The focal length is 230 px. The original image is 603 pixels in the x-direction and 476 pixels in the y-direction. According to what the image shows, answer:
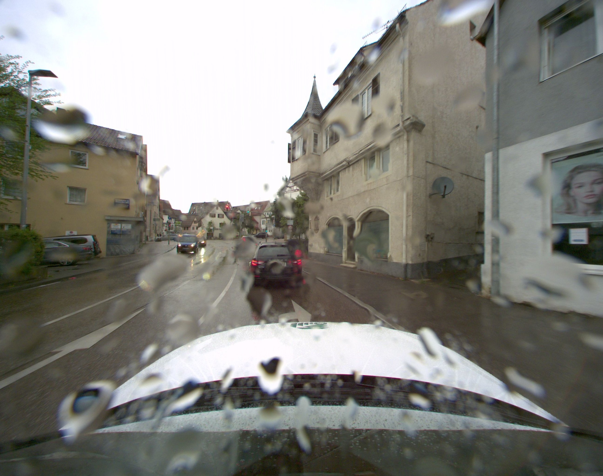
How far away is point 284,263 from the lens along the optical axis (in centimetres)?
678

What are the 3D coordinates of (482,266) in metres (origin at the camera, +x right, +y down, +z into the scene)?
(4.50, 0.73, 5.73)

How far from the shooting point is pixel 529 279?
492cm

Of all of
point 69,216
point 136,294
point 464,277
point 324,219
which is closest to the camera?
point 136,294

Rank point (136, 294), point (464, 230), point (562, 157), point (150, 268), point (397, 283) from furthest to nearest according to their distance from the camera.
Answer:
point (150, 268), point (464, 230), point (397, 283), point (136, 294), point (562, 157)

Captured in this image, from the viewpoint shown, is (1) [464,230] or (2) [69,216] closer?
(1) [464,230]

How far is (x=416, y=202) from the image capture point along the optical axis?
8.10m

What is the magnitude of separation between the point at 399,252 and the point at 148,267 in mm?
12399

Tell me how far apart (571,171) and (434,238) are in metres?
4.34

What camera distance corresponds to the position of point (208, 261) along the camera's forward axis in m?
15.7

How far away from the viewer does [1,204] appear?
670 cm

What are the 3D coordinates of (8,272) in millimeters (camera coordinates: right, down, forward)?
(-9617, 1135, 7312)

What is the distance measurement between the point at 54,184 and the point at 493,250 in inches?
1023

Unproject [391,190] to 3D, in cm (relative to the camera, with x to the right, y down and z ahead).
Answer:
(340, -179, 893)

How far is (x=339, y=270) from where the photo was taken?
10.8 metres

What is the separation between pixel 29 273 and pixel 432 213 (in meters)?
14.8

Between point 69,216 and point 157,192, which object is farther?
point 157,192

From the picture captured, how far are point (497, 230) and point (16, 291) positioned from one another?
13.9 m

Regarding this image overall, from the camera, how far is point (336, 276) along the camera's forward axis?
8936 mm

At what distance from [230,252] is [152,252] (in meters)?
6.79

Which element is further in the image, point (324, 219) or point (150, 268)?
point (324, 219)

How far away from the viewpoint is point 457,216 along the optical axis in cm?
952

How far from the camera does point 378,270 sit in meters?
9.46
